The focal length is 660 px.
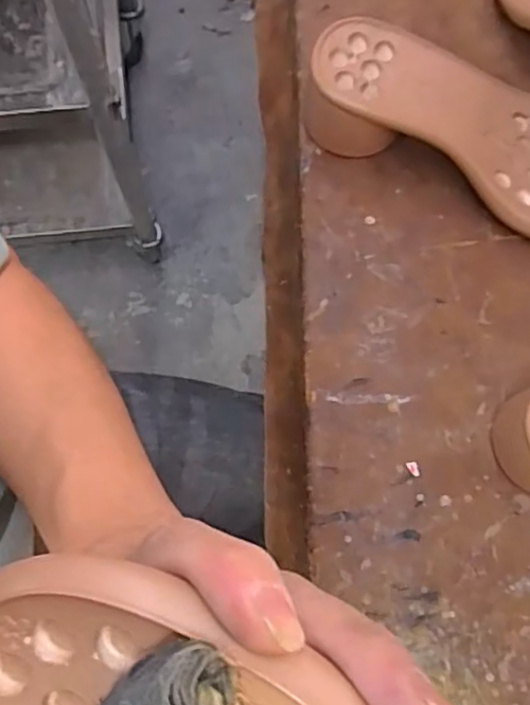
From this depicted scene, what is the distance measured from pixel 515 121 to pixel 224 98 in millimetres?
902

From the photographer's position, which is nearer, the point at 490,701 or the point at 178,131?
the point at 490,701

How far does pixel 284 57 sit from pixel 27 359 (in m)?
0.334

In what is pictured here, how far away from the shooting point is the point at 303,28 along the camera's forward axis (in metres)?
0.468

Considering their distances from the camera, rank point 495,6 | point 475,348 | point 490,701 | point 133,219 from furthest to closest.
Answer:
point 133,219 > point 495,6 > point 475,348 > point 490,701

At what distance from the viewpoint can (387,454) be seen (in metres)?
0.391

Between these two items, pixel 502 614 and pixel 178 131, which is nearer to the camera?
pixel 502 614

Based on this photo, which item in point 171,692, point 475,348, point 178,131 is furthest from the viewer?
point 178,131

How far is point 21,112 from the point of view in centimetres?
72.1

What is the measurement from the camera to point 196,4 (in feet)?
4.283

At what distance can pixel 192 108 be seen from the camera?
48.50 inches

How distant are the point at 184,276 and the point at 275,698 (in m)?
1.050

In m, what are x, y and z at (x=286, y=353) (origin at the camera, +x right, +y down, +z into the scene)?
(0.016, 0.002, 0.480)

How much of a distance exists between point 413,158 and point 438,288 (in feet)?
0.287

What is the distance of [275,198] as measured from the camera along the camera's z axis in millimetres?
519

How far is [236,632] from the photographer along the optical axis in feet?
0.426

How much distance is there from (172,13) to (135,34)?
13.6 cm

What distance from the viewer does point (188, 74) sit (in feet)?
4.145

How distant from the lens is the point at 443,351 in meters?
0.407

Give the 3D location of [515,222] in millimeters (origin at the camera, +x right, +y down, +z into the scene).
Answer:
(157, -80, 424)

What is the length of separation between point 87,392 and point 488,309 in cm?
25.0

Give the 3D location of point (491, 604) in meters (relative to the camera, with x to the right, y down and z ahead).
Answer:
(0.129, 0.145, 0.367)

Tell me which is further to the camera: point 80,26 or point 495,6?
point 80,26
